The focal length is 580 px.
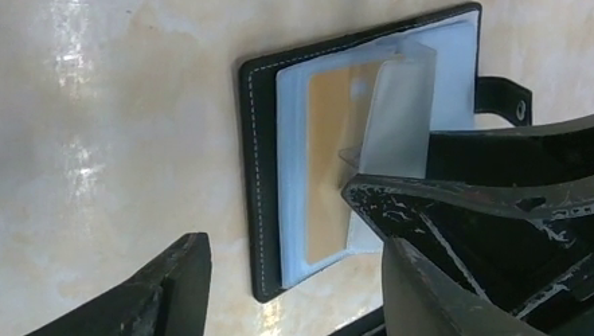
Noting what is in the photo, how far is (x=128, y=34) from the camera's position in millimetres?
174

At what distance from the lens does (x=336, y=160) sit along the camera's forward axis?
0.24m

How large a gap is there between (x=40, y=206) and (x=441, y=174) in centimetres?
16.9

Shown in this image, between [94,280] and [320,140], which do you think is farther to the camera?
[320,140]

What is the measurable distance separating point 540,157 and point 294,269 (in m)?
0.11

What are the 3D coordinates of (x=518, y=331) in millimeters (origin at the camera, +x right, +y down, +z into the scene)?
(33, 25, 87)

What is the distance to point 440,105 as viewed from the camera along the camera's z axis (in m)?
0.29

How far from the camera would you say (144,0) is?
6.87 inches

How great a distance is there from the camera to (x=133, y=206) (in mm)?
192

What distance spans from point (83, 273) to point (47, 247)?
1.7cm

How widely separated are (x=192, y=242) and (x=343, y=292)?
17.1 cm

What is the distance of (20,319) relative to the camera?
175mm

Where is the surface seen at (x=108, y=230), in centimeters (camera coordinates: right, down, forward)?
(-6.2, 2.0, 18.8)

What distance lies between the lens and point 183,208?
0.21 m

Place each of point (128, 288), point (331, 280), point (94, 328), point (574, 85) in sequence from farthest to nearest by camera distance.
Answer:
point (574, 85) → point (331, 280) → point (128, 288) → point (94, 328)

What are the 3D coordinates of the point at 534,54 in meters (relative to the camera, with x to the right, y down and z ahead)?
(0.148, -0.071, 0.365)

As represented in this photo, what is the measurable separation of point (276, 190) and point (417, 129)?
2.99 inches

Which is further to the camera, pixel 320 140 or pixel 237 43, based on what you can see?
pixel 320 140

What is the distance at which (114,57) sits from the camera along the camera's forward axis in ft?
0.57

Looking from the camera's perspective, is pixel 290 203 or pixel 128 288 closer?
pixel 128 288

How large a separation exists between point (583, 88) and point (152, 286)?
42.1cm

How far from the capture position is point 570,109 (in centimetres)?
43.2

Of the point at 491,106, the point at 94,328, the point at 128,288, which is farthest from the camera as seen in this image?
the point at 491,106
